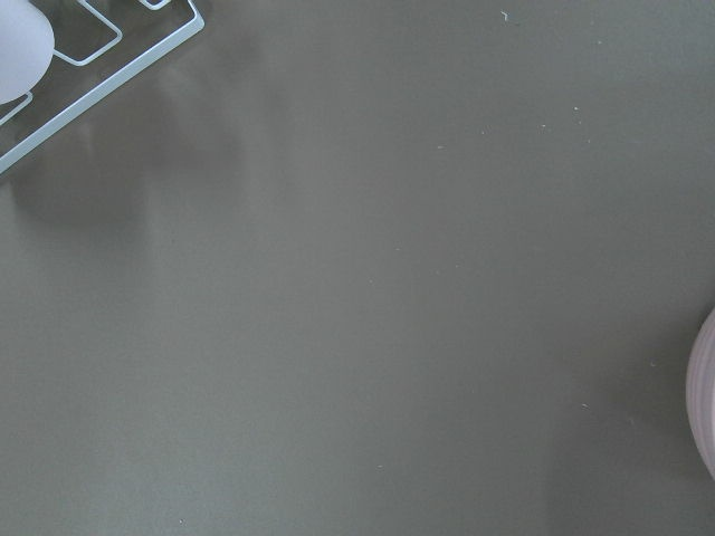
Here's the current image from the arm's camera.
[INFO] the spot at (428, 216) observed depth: 380 millimetres
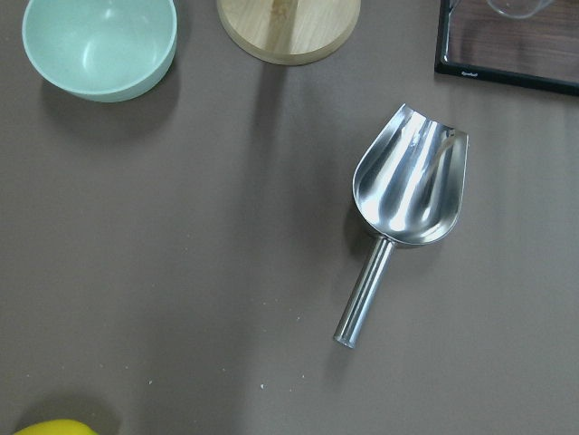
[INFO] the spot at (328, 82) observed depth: 426 millimetres
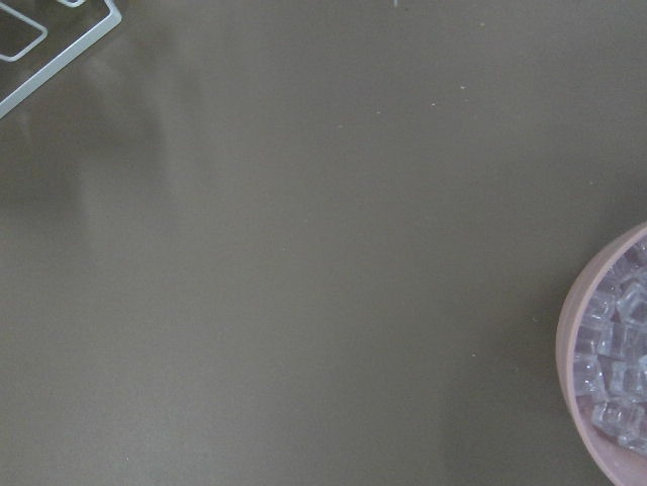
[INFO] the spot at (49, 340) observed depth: 416 millimetres
